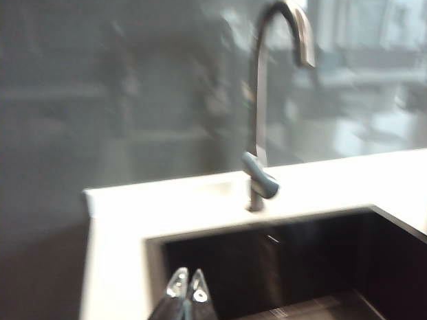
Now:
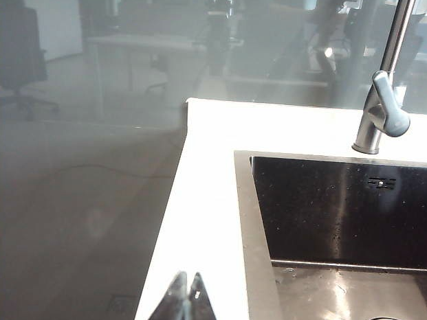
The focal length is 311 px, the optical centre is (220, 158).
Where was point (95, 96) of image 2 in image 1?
out of view
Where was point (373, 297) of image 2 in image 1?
out of view
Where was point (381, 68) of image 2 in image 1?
[250, 141]
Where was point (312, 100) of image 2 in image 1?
[203, 168]
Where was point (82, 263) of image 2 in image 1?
out of view
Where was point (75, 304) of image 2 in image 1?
out of view
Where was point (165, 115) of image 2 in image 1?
[62, 207]
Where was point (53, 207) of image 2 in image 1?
out of view
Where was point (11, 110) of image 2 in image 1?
out of view
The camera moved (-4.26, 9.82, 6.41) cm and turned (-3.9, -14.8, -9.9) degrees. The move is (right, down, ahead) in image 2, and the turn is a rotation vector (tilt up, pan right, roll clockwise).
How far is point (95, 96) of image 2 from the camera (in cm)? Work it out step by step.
Match in image 1: out of view, so can't triangulate
Estimated depth ≈ 61.1 cm
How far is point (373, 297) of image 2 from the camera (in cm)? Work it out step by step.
Match in image 1: out of view, so can't triangulate
Estimated depth ≈ 51.4 cm
